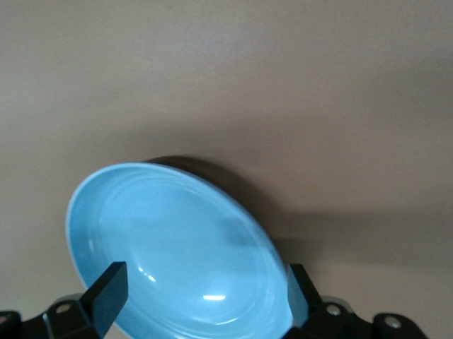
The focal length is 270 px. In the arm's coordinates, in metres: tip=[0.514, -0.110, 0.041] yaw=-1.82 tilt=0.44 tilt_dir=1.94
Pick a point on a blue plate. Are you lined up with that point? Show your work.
Blue plate: pixel (207, 275)
Going straight down, the gripper lands at: (231, 236)
Gap right in the picture ≈ -0.023 m
Gap up in the picture ≈ -0.045 m
Picture right, in the arm's axes = (cos(yaw), sin(yaw)) = (cos(-1.82), sin(-1.82)) = (-0.247, -0.969)
Picture up, in the arm's axes = (-sin(yaw), cos(yaw)) = (0.969, -0.247)
Move = gap right × picture right + gap up × picture up = -0.023 × (-0.247, -0.969) + (-0.045) × (0.969, -0.247) = (-0.038, 0.033) m
New position = tip + move = (0.514, -0.110) + (-0.038, 0.033) = (0.476, -0.077) m
Distance to move = √((-0.038)² + 0.033²) = 0.050 m
Lined up (within 0.02 m)? 0.050 ≥ 0.02, so no
